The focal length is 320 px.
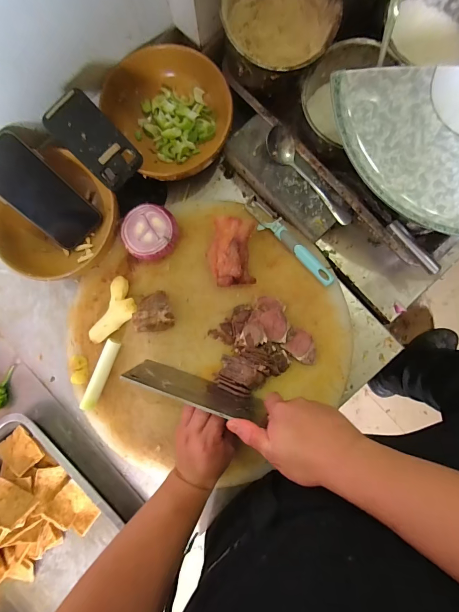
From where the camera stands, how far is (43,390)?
0.508m

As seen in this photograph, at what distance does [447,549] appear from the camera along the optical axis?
9.13 inches

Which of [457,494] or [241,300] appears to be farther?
[241,300]

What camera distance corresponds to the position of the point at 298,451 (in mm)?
321

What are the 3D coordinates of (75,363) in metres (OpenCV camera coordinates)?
(-0.229, 0.086, 0.472)

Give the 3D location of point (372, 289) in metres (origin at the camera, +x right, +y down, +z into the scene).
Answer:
(0.230, -0.027, 0.512)

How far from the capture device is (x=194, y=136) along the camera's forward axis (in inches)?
19.56

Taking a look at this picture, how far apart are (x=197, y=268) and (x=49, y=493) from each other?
15.70 inches

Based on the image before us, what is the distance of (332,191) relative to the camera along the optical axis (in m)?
0.469

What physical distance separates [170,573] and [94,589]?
0.081 meters

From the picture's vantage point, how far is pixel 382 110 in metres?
0.417

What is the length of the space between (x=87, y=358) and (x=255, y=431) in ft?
0.930

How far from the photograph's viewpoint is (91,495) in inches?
18.10

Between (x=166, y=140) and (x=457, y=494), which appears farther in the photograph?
(x=166, y=140)

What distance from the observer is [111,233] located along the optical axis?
446mm

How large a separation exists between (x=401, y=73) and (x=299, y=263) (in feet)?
0.881

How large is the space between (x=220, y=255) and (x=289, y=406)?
22.4cm

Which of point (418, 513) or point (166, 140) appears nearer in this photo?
point (418, 513)

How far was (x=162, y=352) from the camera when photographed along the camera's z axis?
1.622 ft

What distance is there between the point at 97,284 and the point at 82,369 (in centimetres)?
13.1

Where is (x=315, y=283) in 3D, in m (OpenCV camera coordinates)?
(0.131, -0.034, 0.483)
